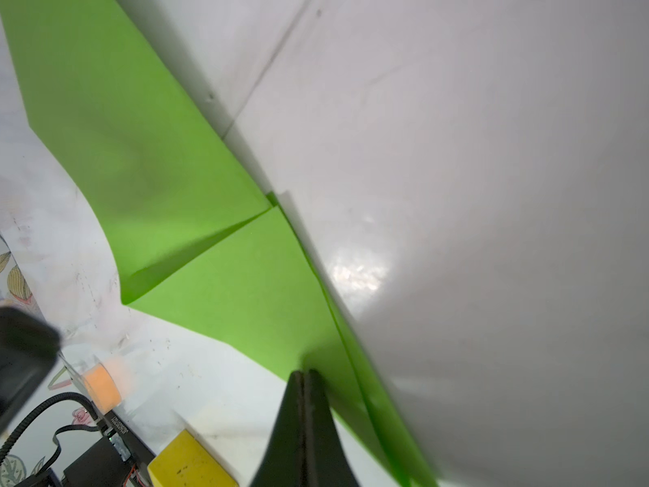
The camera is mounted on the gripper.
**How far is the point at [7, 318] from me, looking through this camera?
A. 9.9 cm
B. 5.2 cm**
B.

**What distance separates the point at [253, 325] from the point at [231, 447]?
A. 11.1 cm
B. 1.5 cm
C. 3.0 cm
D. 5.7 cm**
A.

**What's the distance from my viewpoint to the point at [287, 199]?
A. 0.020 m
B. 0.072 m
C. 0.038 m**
B.

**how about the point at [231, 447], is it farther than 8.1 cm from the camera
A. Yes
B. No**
A.

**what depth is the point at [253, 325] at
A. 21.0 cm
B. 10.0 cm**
B.

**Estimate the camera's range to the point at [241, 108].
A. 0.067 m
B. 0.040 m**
A.

